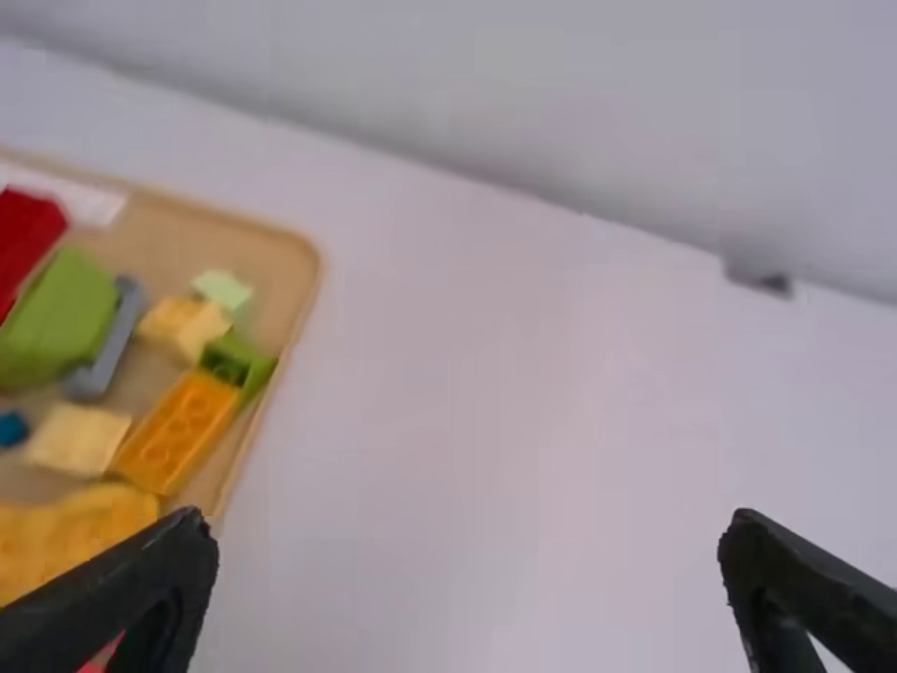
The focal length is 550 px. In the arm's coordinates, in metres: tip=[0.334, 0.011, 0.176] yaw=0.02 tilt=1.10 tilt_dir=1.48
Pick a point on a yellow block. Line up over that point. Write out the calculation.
Yellow block: pixel (177, 431)
Where the gripper would land: (371, 669)
Offset right in the picture ≈ -0.114 m
Offset up in the picture ≈ 0.104 m
Picture right, in the arm's axes = (cos(yaw), sin(yaw)) = (cos(0.02), sin(0.02)) = (1.000, 0.020)
Picture up, in the arm's axes = (-sin(yaw), cos(yaw)) = (-0.020, 1.000)
Move = offset right · picture right + offset up · picture up = -0.114 · (1.000, 0.020) + 0.104 · (-0.020, 1.000) = (-0.116, 0.102) m
New position = tip + move = (0.334, 0.011) + (-0.116, 0.102) = (0.218, 0.113) m
Distance to move = √((-0.116)² + 0.102²) = 0.154 m
Lined up to begin with (within 0.02 m)? 0.154 ≥ 0.02, so no
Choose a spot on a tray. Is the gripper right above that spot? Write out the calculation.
Tray: pixel (166, 255)
Where the gripper would land: (371, 669)
Offset right in the picture ≈ -0.160 m
Offset up in the picture ≈ 0.235 m
Picture right, in the arm's axes = (cos(yaw), sin(yaw)) = (cos(0.02), sin(0.02)) = (1.000, 0.020)
Picture up, in the arm's axes = (-sin(yaw), cos(yaw)) = (-0.020, 1.000)
Move = offset right · picture right + offset up · picture up = -0.160 · (1.000, 0.020) + 0.235 · (-0.020, 1.000) = (-0.165, 0.232) m
New position = tip + move = (0.334, 0.011) + (-0.165, 0.232) = (0.169, 0.243) m
Distance to move = √((-0.165)² + 0.232²) = 0.285 m
Lined up (within 0.02 m)? 0.285 ≥ 0.02, so no
